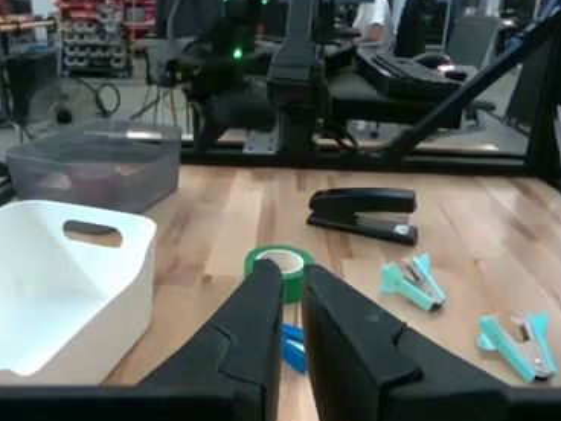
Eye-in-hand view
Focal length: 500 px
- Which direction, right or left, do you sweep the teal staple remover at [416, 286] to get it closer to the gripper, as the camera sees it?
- Left.
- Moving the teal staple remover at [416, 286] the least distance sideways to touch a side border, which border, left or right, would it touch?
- Right.
